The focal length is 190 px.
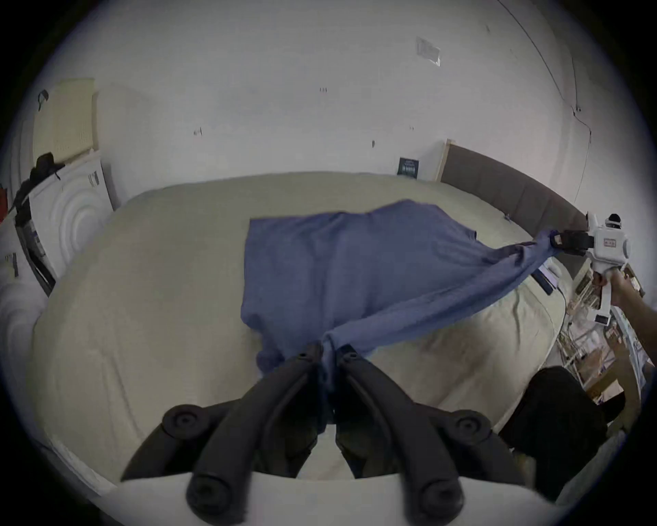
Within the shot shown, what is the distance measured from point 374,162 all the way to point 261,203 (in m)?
0.85

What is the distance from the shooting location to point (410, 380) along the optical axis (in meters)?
0.20

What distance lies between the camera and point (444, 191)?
3.134ft

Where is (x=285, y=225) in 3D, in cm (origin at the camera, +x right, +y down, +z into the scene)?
(-9.9, -8.8, 43.2)

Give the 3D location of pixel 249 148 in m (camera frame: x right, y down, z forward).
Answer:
(-0.410, -0.597, 0.833)

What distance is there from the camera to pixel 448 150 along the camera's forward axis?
107.0cm

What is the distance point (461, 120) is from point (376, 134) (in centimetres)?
81.0

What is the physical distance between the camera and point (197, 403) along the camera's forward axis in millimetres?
148

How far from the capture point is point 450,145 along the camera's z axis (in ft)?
3.39

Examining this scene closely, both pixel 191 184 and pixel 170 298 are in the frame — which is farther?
pixel 191 184

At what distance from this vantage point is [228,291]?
0.28 meters

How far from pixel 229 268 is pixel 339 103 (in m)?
1.02

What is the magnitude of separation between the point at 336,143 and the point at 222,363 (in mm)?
1117

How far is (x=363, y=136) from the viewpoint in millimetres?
968

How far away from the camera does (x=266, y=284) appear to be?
296 millimetres

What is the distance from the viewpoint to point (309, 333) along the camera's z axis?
0.754 feet

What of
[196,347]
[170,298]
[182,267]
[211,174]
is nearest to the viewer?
[196,347]

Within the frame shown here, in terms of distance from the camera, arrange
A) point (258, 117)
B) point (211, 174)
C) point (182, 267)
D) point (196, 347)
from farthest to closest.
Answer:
1. point (211, 174)
2. point (258, 117)
3. point (182, 267)
4. point (196, 347)

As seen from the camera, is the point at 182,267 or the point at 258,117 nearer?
the point at 182,267

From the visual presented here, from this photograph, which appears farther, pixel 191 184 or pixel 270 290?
pixel 191 184

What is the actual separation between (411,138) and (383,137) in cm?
22.5

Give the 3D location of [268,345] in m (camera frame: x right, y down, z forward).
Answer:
(-0.074, 0.100, 0.217)

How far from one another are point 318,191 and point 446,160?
1093 mm
